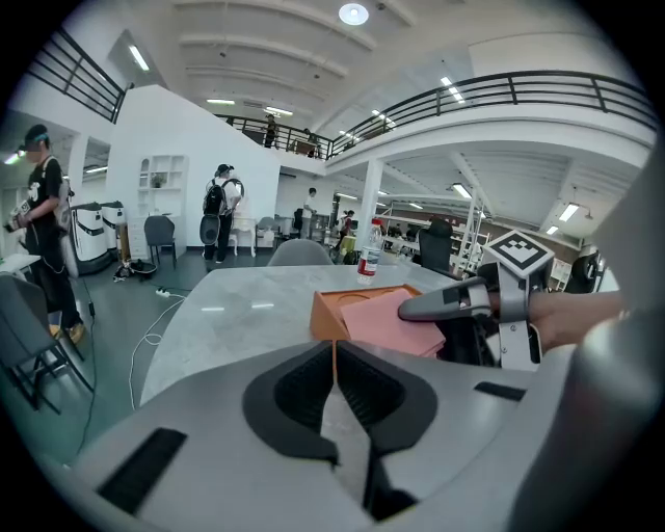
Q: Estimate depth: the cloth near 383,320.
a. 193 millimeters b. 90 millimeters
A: a
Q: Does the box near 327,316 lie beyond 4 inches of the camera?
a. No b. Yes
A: b
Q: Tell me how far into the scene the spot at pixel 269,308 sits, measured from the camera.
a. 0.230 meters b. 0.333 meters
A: b
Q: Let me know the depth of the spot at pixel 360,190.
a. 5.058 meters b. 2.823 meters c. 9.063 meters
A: a
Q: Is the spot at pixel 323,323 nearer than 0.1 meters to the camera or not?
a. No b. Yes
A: a
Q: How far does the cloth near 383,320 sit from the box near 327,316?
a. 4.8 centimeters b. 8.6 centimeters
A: b
